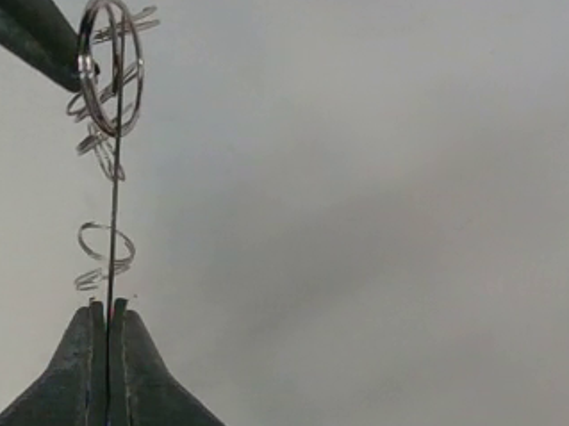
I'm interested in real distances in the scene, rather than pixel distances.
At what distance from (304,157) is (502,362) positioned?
6.28 inches

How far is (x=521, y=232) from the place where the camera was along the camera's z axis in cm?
51.1

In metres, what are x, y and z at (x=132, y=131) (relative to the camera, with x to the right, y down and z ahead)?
(-0.089, -0.048, 0.443)

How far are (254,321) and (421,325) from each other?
0.321 ft

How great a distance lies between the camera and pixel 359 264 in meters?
0.455

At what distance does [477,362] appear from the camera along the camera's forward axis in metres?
0.451

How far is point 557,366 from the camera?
469 mm

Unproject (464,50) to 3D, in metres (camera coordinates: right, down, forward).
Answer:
(0.120, -0.113, 0.580)

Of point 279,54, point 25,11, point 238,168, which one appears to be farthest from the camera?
point 279,54

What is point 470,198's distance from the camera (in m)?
0.511

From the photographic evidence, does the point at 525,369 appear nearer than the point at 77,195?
No

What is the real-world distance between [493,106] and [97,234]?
0.972 ft

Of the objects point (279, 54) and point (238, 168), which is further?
point (279, 54)

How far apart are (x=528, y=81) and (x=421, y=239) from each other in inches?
6.86

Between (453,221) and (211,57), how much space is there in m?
0.179

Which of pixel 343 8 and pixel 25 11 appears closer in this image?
pixel 25 11

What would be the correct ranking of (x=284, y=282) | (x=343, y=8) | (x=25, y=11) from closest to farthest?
(x=25, y=11) < (x=284, y=282) < (x=343, y=8)

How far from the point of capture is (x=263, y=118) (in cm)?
48.3

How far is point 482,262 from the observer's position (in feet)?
1.600

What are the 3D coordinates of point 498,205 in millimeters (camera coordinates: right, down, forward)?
(128, -4, 516)

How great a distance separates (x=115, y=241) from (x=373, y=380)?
15.4 cm

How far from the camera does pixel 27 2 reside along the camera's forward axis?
0.342 feet

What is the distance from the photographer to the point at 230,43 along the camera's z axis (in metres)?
0.505
